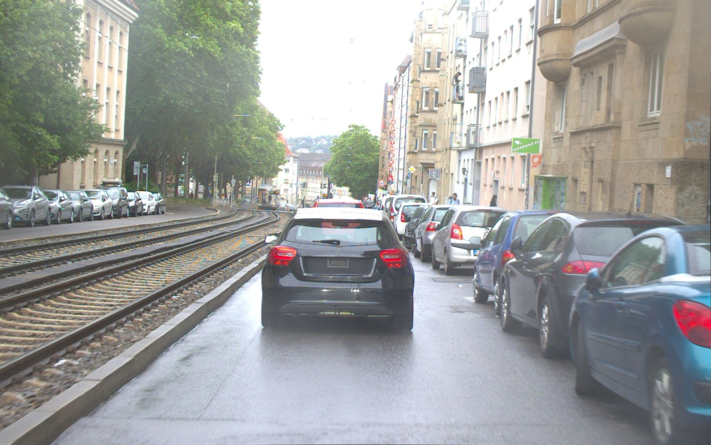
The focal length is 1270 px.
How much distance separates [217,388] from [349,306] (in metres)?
3.71

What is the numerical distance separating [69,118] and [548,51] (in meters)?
28.0

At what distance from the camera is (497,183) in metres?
60.5

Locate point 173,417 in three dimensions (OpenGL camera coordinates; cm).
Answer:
(-126, -138, -888)

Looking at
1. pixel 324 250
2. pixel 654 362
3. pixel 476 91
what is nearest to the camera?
pixel 654 362

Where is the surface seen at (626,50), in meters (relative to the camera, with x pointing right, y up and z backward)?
(6.72, 4.08, -31.26)

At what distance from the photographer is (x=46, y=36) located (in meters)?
42.5

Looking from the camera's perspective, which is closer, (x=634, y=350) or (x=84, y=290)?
(x=634, y=350)

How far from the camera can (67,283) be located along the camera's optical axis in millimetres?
20331

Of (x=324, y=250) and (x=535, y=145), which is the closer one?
(x=324, y=250)

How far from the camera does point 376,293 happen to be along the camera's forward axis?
45.5 feet

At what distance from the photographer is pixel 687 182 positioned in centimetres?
2503

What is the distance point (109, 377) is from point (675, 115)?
1911 centimetres

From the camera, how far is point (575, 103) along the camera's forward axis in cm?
4049

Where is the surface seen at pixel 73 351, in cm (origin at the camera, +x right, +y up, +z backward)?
(-261, -124, -1186)

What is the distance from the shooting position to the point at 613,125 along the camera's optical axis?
31637 millimetres

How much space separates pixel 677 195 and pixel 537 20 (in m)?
23.9

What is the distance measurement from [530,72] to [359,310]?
37.4 meters

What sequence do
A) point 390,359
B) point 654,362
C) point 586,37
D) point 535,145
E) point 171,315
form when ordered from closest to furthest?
point 654,362 → point 390,359 → point 171,315 → point 586,37 → point 535,145

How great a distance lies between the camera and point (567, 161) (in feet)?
131

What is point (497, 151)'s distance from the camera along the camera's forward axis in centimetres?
6122

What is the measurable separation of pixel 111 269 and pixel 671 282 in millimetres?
17810

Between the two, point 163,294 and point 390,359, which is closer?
point 390,359
